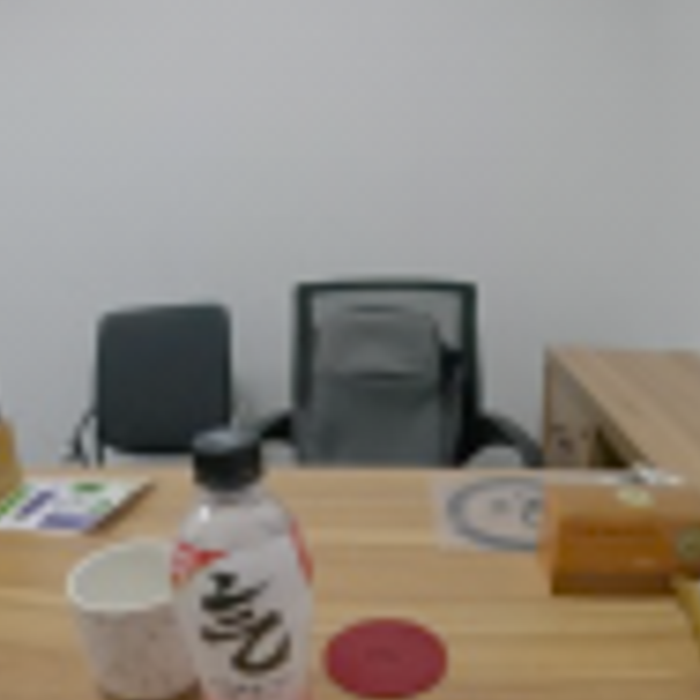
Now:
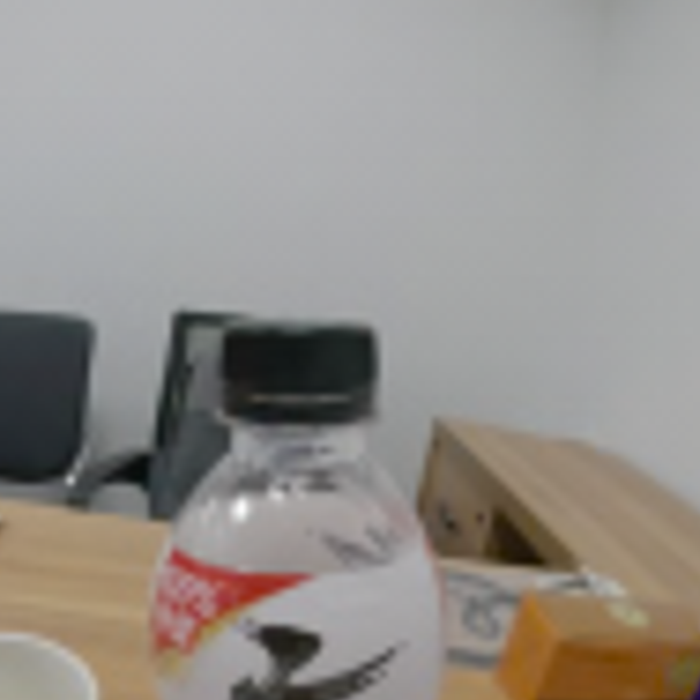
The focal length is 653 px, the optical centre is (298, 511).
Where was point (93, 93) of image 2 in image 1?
[178, 101]
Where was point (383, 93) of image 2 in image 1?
[443, 50]
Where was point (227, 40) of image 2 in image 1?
[287, 30]
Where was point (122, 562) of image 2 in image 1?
hidden
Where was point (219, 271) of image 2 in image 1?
[331, 240]
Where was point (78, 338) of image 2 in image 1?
[215, 322]
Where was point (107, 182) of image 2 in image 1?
[212, 178]
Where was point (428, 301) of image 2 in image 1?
[528, 237]
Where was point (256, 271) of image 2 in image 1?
[365, 234]
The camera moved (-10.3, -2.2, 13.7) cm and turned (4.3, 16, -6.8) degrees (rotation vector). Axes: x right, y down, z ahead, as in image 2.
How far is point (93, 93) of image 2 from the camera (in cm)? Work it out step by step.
Same point in image 1: (178, 101)
Lens distortion: too large to triangulate
Depth by eye ≈ 136.4 cm
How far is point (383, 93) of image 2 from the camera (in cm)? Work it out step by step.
Same point in image 1: (443, 50)
Lens distortion: too large to triangulate
Depth by eye ≈ 143.1 cm
